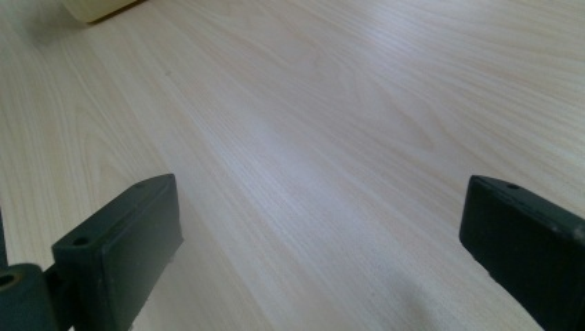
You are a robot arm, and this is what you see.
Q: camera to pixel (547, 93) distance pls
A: approximately 18.5 cm
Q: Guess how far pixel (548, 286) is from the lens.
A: approximately 6.7 cm
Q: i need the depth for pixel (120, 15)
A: approximately 34.0 cm
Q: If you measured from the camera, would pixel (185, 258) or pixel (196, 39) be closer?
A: pixel (185, 258)
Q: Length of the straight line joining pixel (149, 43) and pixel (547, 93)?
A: approximately 32.8 cm
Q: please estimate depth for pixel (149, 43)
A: approximately 29.5 cm
